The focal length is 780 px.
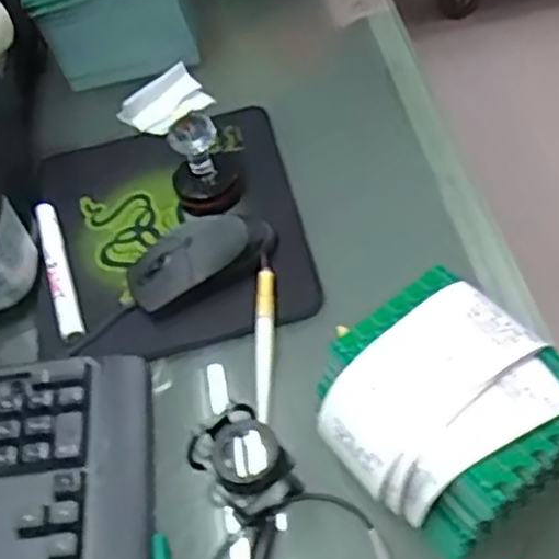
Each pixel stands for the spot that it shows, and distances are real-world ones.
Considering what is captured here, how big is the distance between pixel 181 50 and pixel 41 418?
405mm

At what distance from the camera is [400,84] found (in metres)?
0.712

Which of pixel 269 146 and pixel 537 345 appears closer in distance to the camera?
pixel 537 345

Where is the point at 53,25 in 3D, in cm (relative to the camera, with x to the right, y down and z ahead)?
(-20.3, -22.7, 71.4)

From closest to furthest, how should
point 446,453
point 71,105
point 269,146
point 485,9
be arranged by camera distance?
1. point 446,453
2. point 269,146
3. point 71,105
4. point 485,9

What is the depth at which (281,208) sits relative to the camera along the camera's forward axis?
643 millimetres

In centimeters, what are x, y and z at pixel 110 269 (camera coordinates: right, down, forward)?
(-13.2, -0.8, 61.6)

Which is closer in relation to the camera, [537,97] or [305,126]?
[305,126]

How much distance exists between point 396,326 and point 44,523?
23.1 centimetres

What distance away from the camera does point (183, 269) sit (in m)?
0.561

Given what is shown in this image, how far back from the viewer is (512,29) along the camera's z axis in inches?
75.10

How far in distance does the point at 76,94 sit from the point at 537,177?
1.485 meters

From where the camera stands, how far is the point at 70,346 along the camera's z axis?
56.4cm

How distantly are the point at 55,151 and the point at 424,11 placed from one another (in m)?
1.470

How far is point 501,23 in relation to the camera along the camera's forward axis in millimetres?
1905

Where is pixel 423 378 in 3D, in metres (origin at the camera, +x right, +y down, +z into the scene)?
(0.077, 0.053, 0.417)

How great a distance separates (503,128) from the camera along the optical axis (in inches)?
75.53

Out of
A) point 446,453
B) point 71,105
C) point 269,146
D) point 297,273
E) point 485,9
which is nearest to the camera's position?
point 446,453

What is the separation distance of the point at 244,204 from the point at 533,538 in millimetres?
339

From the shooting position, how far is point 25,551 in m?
0.447

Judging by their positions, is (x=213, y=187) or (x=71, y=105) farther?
(x=71, y=105)

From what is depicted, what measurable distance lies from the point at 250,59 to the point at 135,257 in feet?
0.841

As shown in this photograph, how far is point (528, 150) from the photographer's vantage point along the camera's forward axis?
195.8cm
